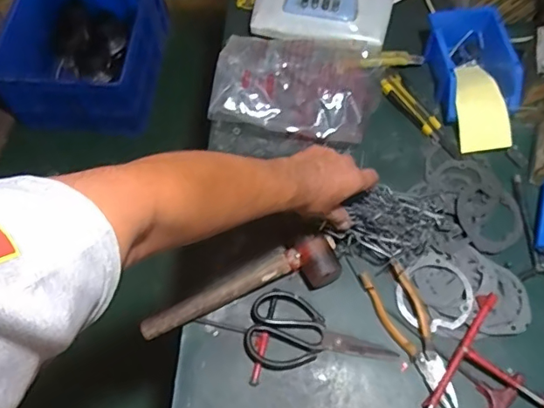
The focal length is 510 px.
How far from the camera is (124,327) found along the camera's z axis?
1327 millimetres

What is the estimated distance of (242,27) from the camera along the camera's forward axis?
3.084 ft

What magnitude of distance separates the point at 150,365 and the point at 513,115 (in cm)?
103.7

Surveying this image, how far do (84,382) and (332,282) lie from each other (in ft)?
2.823

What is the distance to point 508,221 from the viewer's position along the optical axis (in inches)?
29.57

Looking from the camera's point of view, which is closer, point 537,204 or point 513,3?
point 537,204

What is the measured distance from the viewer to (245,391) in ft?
2.163

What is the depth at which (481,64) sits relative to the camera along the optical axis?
884mm

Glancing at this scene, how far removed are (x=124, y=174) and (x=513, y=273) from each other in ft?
1.919

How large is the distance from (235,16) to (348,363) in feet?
2.134

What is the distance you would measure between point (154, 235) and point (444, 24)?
69.8 centimetres

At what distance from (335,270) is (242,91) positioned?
1.020ft

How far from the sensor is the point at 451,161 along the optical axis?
2.624 feet

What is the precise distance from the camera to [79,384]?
1.286m

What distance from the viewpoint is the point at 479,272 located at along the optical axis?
709mm

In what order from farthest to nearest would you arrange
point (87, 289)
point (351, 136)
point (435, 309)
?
point (351, 136) → point (435, 309) → point (87, 289)

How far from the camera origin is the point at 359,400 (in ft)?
2.137

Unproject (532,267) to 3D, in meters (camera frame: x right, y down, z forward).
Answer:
(0.368, 0.090, 0.720)

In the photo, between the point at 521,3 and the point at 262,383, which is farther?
the point at 521,3

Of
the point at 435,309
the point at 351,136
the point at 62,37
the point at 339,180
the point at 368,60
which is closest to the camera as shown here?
the point at 339,180

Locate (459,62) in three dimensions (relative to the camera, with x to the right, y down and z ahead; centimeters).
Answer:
(33.1, -25.0, 89.4)

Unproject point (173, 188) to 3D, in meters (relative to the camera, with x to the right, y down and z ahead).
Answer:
(-0.071, -0.011, 0.367)

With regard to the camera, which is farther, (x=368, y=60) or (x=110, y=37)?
(x=110, y=37)
